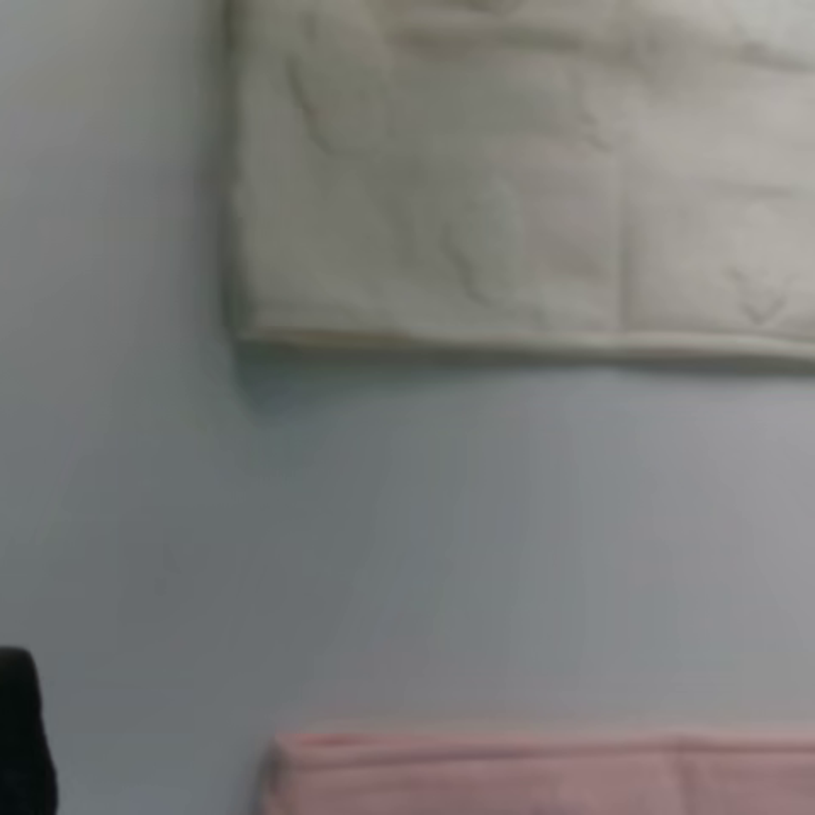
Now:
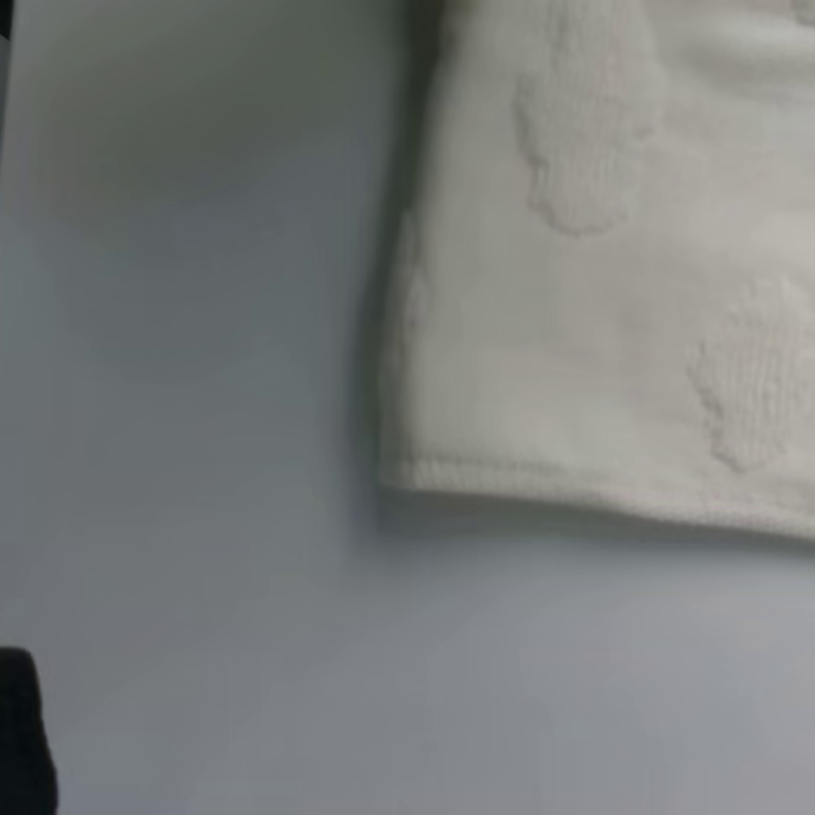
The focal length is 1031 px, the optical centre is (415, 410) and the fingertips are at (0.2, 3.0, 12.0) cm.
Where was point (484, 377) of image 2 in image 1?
[298, 253]
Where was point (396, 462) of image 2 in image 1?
[245, 316]
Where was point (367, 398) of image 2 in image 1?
[221, 291]
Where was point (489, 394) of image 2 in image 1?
[303, 264]
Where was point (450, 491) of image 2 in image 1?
[286, 330]
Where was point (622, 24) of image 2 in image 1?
[354, 19]
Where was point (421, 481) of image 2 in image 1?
[264, 322]
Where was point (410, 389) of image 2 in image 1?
[246, 264]
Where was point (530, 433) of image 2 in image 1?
[336, 289]
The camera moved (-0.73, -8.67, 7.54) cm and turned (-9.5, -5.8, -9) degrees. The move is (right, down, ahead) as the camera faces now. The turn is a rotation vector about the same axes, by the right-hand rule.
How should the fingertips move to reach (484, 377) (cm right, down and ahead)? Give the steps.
Match in image 1: (298, 253)
Lens distortion: small
Corrected for the turn = (298, 253) rotated by (9.5, 5.8, 9) degrees = (441, 65)
Parallax in y = 65 − 377 = -312 px
Pixels from centre = 65 − 410 = -345 px
Depth = (focal length × move down − pixels from centre × move ahead) / parallax = (1031 × (-8.67) − (-345) × 7.54) / (-312) = (-8938.77 − (-2601.3)) / (-312) = -6337.47 / (-312) = 20.3 cm
Right of the camera = (x − centre x) × depth / focal length = (484 − 415) × 20.3 / 1031 = 1.4 cm
Down from the camera = (y − centre y) × depth / focal length = (377 − 410) × 20.3 / 1031 = -0.6 cm
From the fingertips = (right, down, depth) − fingertips = (1.4, -0.6, 20.3) − (0.2, 3.0, 12.0) = (1.2, -3.6, 8.3) cm
Between the fingers? no
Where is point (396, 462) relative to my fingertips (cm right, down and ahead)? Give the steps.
Match in image 1: (245, 316)
Lens distortion: small
Corrected for the turn = (245, 316) rotated by (9.5, 5.8, 9) degrees = (378, 124)
Parallax in y = 124 − 462 = -338 px
Pixels from centre = 124 − 410 = -286 px
Depth = (focal length × move down − pixels from centre × move ahead) / parallax = (1031 × (-8.67) − (-286) × 7.54) / (-338) = (-8938.77 − (-2156.44)) / (-338) = -6782.33 / (-338) = 20.1 cm
Right of the camera = (x − centre x) × depth / focal length = (396 − 415) × 20.1 / 1031 = -0.4 cm
Down from the camera = (y − centre y) × depth / focal length = (462 − 410) × 20.1 / 1031 = 1.0 cm
From the fingertips = (right, down, depth) − fingertips = (-0.4, 1.0, 20.1) − (0.2, 3.0, 12.0) = (-0.6, -2.0, 8.1) cm
Between the fingers? no
